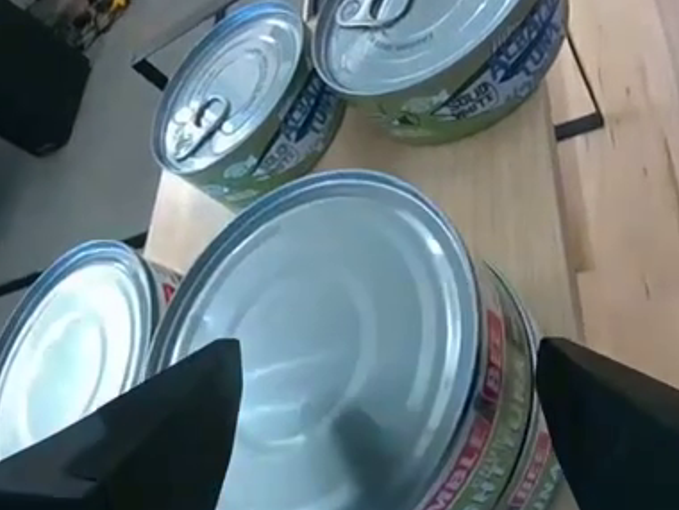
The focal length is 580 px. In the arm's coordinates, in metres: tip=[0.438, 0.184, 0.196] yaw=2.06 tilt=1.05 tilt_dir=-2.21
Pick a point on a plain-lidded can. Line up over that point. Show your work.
Plain-lidded can: pixel (324, 342)
Spot straight below the gripper: (397, 367)
Gap right in the picture ≈ -0.013 m
Gap up in the picture ≈ 0.007 m
Picture right, in the arm's axes = (cos(yaw), sin(yaw)) = (cos(2.06), sin(2.06)) = (-0.470, 0.883)
Picture up, in the arm's axes = (-sin(yaw), cos(yaw)) = (-0.883, -0.470)
Move = gap right · picture right + gap up · picture up = -0.013 · (-0.470, 0.883) + 0.007 · (-0.883, -0.470) = (0.000, -0.015) m
Goal = tip + move = (0.438, 0.184) + (0.000, -0.015) = (0.438, 0.169) m
Distance to move = √(0.000² + (-0.015)²) = 0.015 m
Already lined up (within 0.02 m)? 0.015 < 0.02, so yes
